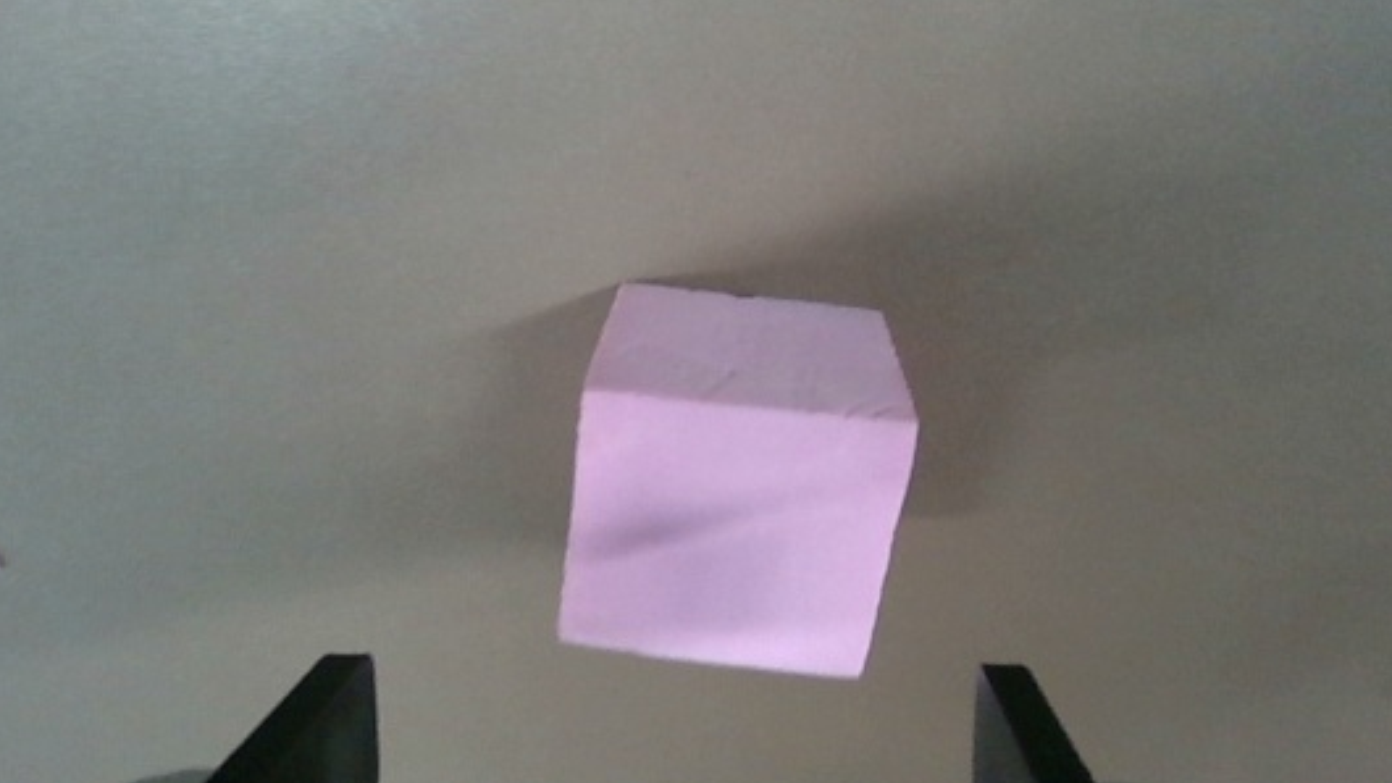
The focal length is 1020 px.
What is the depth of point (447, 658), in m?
0.29
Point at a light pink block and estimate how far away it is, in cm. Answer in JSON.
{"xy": [747, 424], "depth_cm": 19.1}
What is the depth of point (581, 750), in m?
0.30
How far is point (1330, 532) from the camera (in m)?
0.27
